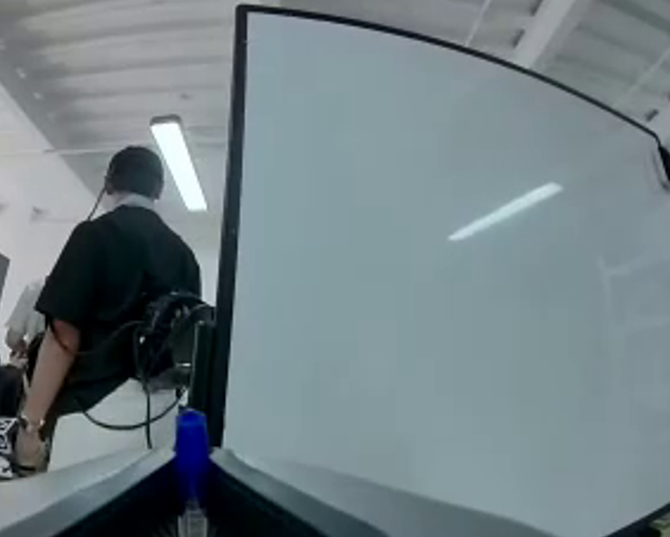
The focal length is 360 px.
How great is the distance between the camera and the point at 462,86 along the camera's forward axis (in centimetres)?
64.8

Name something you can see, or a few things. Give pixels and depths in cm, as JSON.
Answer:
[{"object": "marker", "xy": [188, 528], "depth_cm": 8.9}]

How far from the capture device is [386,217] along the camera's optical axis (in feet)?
1.598

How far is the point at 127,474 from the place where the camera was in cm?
7.6

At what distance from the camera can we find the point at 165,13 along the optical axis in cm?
152.0

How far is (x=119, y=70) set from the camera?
1.778 metres

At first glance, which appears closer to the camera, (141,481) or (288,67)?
(141,481)

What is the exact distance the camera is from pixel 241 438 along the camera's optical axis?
339mm

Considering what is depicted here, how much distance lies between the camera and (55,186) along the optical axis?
2.746 metres

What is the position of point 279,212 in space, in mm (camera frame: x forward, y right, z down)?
(435, -66, -69)

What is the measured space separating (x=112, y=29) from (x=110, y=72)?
1.121ft

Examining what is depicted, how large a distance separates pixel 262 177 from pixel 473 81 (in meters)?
0.486

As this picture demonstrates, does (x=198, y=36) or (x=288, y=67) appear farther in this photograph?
(x=198, y=36)

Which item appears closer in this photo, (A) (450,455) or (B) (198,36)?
(A) (450,455)

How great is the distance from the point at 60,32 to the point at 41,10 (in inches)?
6.68

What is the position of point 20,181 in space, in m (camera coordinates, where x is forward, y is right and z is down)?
(2.555, -2.991, -0.915)

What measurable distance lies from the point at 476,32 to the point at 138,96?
2127 mm

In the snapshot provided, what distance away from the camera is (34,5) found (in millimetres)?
1199
